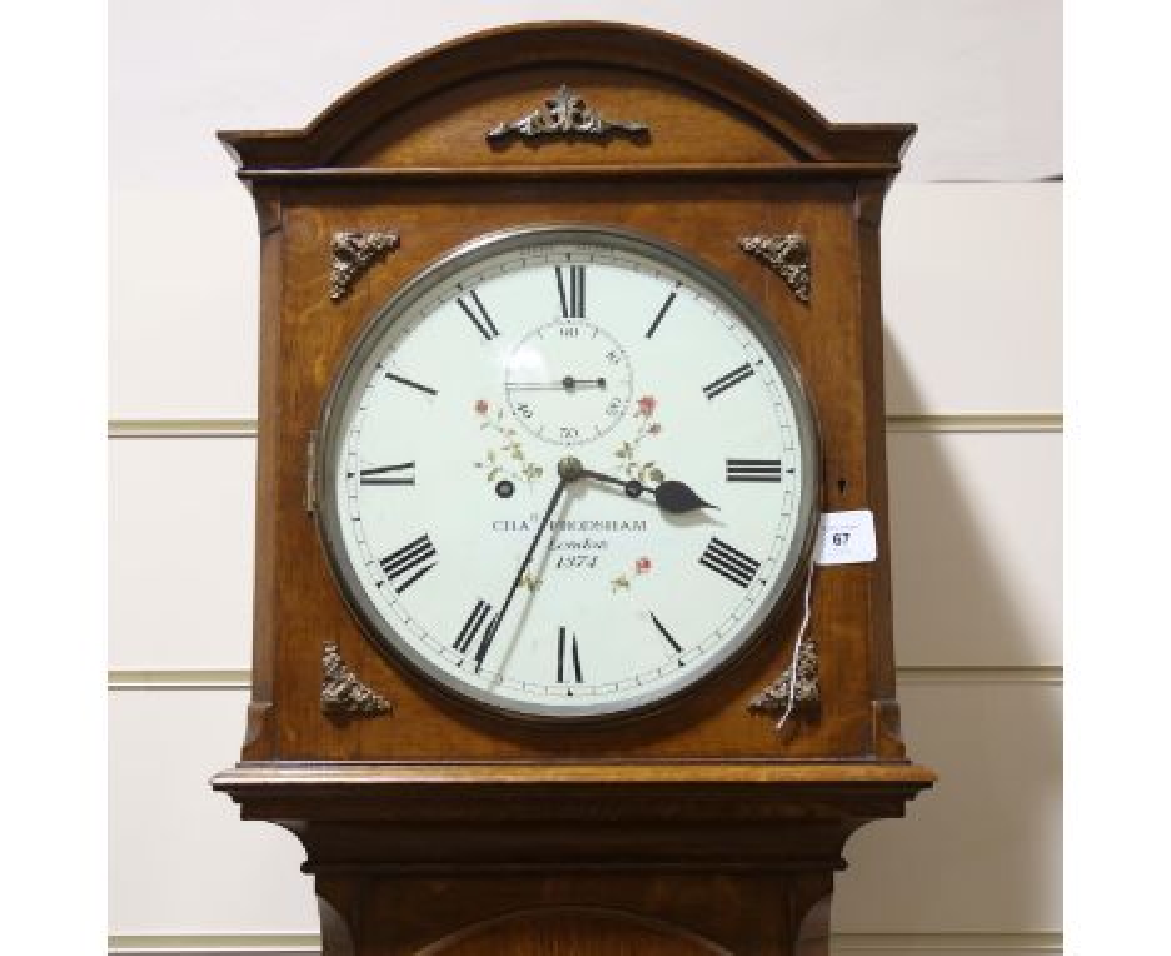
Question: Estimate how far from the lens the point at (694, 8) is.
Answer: 1.75 m

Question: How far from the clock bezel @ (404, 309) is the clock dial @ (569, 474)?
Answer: 0.15 m

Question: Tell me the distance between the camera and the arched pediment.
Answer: 1.49 m

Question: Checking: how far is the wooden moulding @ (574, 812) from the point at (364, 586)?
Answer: 0.20 m

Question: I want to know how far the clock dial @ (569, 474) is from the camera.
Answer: 1.45 m

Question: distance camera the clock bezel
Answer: 1.47 m

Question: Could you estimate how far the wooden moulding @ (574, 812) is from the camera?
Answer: 1.42 m

